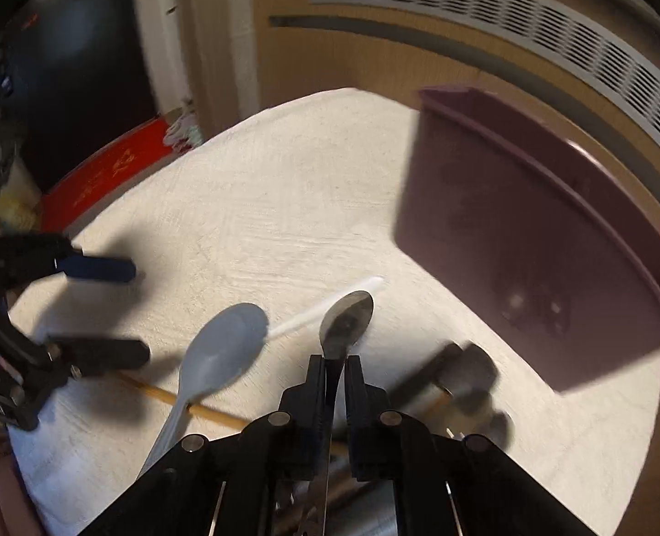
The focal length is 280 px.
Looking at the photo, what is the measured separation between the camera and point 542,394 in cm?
12.9

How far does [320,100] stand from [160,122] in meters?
1.73

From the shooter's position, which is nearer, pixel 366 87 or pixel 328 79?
pixel 366 87

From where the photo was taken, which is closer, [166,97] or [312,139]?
[312,139]

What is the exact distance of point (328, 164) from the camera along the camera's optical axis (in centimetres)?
24.4

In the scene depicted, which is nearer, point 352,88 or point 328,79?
point 352,88

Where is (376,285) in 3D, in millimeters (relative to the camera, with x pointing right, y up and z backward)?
(29, -11, -174)

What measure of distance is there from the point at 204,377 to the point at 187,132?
4.976ft

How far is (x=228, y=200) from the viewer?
0.711 ft

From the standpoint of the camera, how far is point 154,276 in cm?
17.5

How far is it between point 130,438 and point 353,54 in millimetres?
512

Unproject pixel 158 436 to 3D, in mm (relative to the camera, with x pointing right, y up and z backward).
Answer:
(-94, -89, -112)

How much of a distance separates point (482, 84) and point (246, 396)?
37.8cm

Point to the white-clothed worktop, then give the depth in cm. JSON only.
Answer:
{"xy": [263, 199], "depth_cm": 21.7}

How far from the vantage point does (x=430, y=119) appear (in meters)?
0.11

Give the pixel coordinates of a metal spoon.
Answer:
(346, 316)

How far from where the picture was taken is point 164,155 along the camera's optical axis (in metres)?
1.19

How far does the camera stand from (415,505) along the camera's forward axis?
0.138 ft

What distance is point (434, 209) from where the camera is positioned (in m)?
0.14
